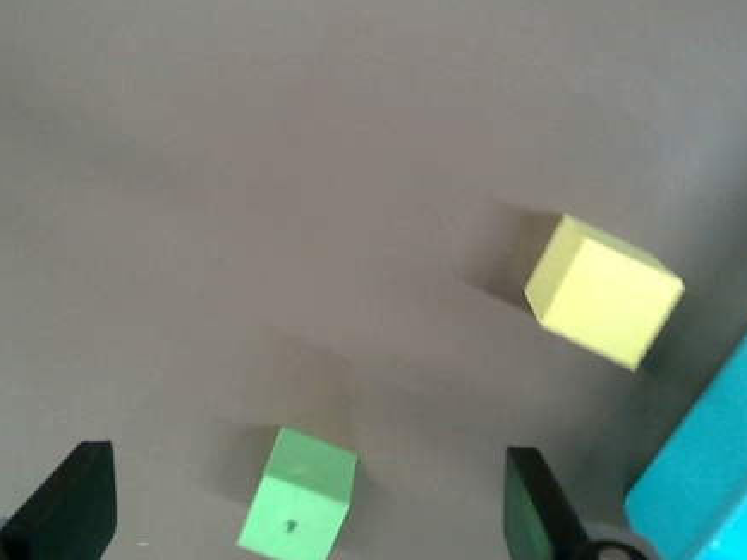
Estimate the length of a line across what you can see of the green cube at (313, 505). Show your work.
True size ~ 6.1 cm
Edges: (257, 484), (344, 518)
Size in the image = sqrt((344 - 257)**2 + (518 - 484)**2) = 93 px
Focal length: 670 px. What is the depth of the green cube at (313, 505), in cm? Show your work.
Depth = focal length * true size / size in the image = 670 * 6.1 / 93 = 43.9 cm
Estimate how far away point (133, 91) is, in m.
0.435
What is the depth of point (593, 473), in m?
0.480
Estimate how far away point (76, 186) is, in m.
0.454
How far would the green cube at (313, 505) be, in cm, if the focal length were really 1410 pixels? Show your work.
Depth = focal length * true size / size in the image = 1410 * 6.1 / 93 = 92.5 cm
